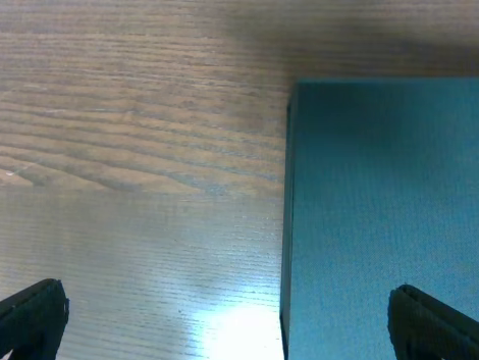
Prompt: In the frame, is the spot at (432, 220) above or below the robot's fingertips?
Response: In the frame, the spot at (432, 220) is above the robot's fingertips.

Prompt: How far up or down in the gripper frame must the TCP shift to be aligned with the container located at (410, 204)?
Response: You'd move 2.3 cm down.

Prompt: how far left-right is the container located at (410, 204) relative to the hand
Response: Probably 10.7 cm to the right.

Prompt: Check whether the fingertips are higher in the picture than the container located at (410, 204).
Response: No.

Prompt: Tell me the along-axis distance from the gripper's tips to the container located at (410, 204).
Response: 9.7 cm more.

